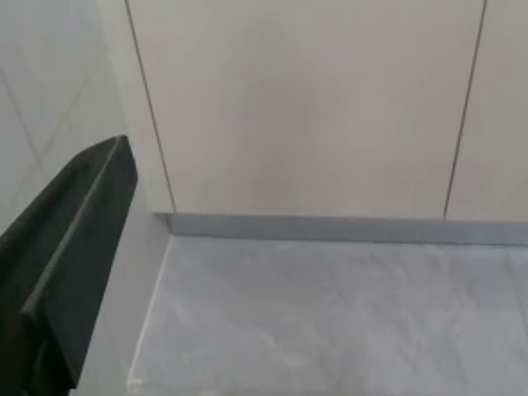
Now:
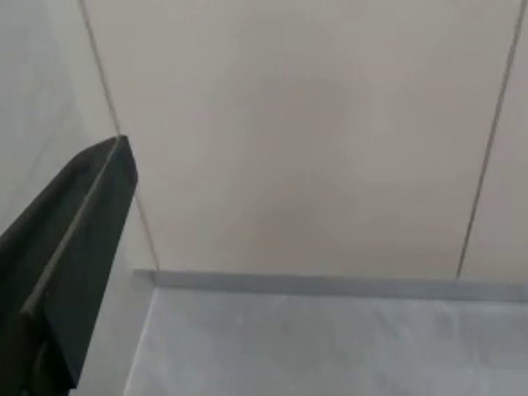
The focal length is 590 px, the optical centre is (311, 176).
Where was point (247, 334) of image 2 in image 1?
[255, 274]
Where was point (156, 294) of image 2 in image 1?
[172, 240]
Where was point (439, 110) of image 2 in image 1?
[424, 53]
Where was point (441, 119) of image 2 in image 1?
[426, 61]
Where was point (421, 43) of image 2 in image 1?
out of view
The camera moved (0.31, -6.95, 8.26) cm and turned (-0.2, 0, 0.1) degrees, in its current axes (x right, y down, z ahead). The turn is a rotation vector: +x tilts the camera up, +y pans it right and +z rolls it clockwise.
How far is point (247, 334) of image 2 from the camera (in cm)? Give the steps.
Match in image 1: (255, 274)
Lens distortion: small
Corrected for the turn = (255, 274) rotated by (0.2, 0, -0.1) degrees = (255, 272)
Shift in y = 272 - 334 = -62 px
Pixels from centre = 272 - 176 = 96 px
Depth = (focal length × move down - pixels from centre × move ahead) / shift = (590 × (-6.95) - 96 × 8.26) / (-62) = (-4100.5 - 792.96) / (-62) = -4893.46 / (-62) = 78.9 cm
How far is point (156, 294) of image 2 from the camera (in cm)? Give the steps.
Match in image 1: (172, 240)
Lens distortion: small
Corrected for the turn = (172, 240) rotated by (0.2, 0, -0.1) degrees = (172, 238)
Shift in y = 238 - 294 = -56 px
Pixels from centre = 238 - 176 = 62 px
Depth = (focal length × move down - pixels from centre × move ahead) / shift = (590 × (-6.95) - 62 × 8.26) / (-56) = (-4100.5 - 512.12) / (-56) = -4612.62 / (-56) = 82.4 cm
